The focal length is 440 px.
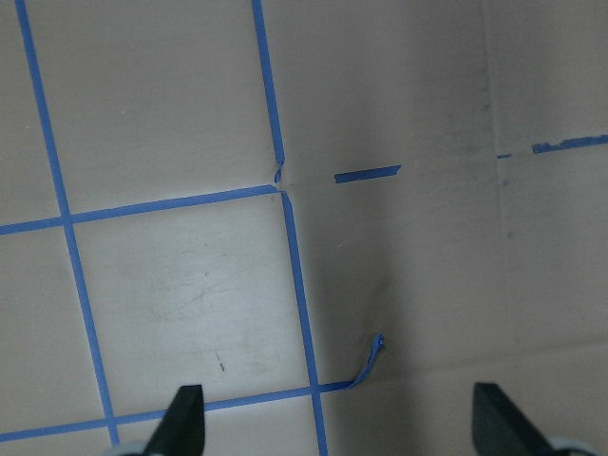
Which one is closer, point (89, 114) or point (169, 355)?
point (89, 114)

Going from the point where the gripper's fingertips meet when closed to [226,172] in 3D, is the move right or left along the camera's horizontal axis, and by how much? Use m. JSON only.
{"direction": "left", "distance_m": 0.101}

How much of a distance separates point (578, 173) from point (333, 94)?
0.291 metres

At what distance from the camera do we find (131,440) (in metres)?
0.521

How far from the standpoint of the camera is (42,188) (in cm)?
47.8

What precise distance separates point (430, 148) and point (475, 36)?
0.128 metres

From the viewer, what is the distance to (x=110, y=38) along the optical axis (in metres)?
0.461

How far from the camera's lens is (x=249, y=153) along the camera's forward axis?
481mm

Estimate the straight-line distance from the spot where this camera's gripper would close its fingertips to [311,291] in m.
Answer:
0.344

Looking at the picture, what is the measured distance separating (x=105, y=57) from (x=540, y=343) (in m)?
0.587

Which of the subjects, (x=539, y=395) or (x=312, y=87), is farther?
(x=539, y=395)

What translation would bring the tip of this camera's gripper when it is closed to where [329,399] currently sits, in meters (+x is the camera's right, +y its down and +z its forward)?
(0.013, 0.146, 0.362)

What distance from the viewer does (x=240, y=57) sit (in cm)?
46.7

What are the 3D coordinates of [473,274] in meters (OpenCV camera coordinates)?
(0.191, 0.054, 0.508)

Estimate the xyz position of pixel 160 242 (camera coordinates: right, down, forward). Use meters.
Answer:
(-0.165, 0.017, 0.491)

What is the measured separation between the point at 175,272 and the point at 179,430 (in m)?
0.397

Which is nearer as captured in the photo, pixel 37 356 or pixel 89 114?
pixel 89 114

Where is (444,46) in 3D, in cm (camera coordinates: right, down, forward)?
(14.7, -19.6, 47.4)

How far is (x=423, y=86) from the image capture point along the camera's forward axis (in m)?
0.479

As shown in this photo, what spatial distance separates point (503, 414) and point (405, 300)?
39.2cm

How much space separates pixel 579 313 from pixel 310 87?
40.9cm

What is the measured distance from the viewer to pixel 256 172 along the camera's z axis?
0.484m

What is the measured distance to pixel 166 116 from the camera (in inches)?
18.61

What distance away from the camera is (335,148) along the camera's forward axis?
48.4cm

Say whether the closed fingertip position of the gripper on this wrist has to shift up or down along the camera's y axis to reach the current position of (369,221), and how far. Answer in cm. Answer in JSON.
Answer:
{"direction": "up", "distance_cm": 6.5}
